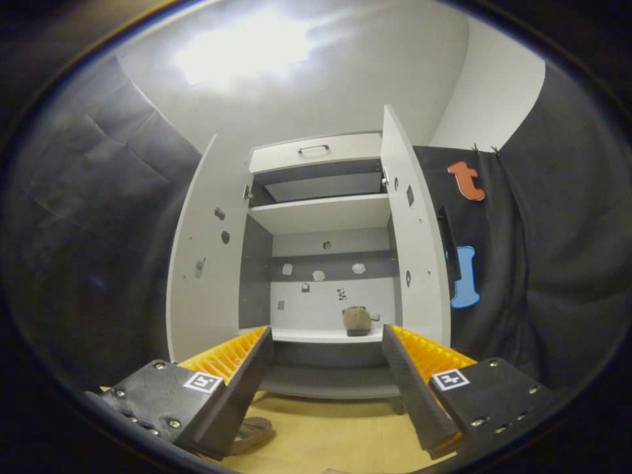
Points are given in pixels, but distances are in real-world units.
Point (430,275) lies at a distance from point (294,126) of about 2301mm.
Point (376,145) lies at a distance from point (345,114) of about 1567mm.
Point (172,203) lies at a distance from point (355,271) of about 911mm.
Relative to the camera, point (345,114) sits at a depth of 1857mm.
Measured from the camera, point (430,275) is 294mm away.
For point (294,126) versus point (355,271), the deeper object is point (294,126).
